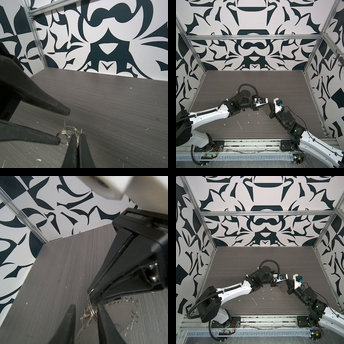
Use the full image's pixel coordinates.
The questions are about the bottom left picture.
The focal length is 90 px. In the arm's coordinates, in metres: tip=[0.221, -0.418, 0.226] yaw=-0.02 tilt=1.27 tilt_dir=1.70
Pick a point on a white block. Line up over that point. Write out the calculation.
White block: pixel (166, 194)
Where the gripper would land: (121, 334)
Error right in the image ~ 0.081 m
Error up in the image ~ 0.035 m
Image right, in the arm's axes = (cos(yaw), sin(yaw)) = (cos(-0.02), sin(-0.02)) = (1.000, -0.020)
Image up, in the arm's axes = (-sin(yaw), cos(yaw)) = (0.020, 1.000)
Move = error right * image right + error up * image up = 0.081 * (1.000, -0.020) + 0.035 * (0.020, 1.000) = (0.082, 0.033) m
Goal = tip + move = (0.221, -0.418) + (0.082, 0.033) = (0.303, -0.385) m
Distance to move = sqrt(0.082**2 + 0.033**2) = 0.088 m
Lined up already (within 0.02 m)? 0.088 >= 0.02, so no
